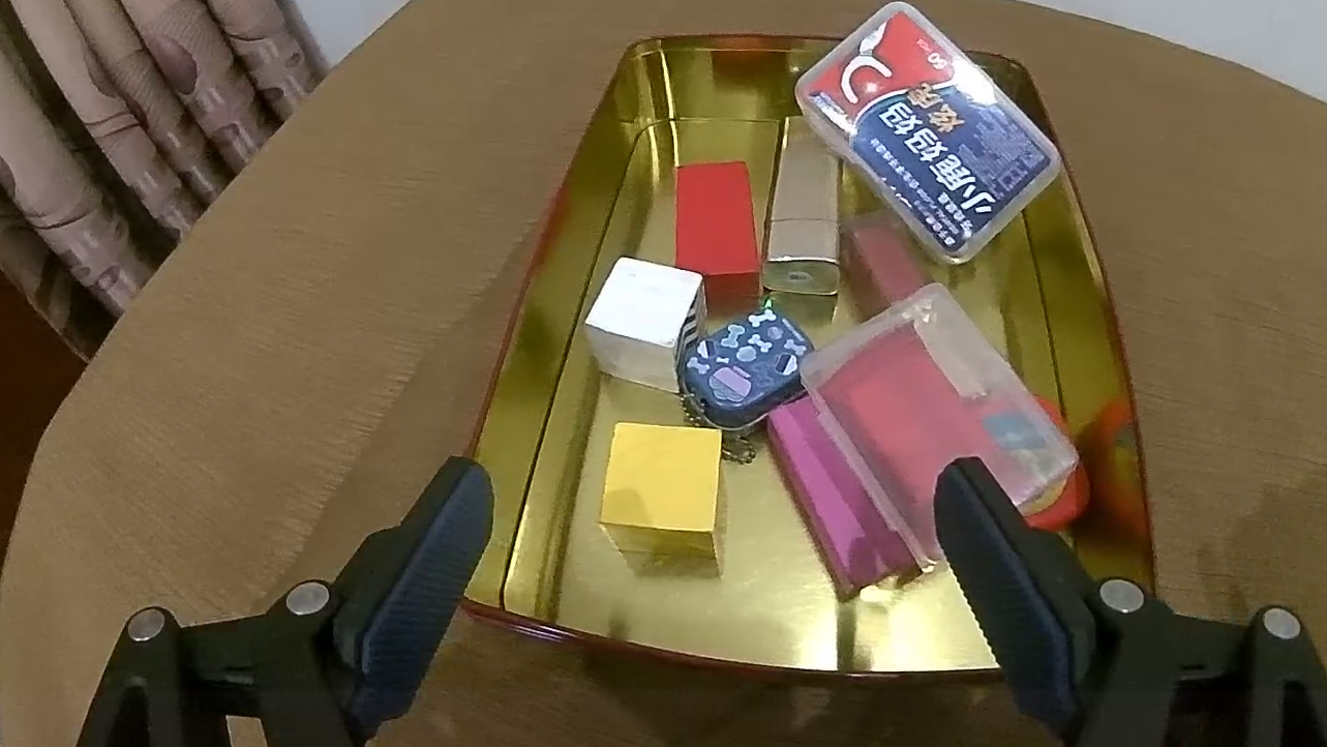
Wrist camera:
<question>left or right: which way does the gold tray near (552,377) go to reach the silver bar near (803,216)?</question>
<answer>right</answer>
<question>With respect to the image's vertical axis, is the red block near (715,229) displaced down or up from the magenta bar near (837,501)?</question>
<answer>up</answer>
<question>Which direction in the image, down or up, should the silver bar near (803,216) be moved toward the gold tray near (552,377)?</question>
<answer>down</answer>
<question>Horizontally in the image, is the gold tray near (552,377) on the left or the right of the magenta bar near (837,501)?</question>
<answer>left</answer>
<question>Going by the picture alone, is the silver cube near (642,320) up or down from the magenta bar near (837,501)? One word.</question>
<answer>up</answer>
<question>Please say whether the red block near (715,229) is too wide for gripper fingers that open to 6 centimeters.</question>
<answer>No.</answer>
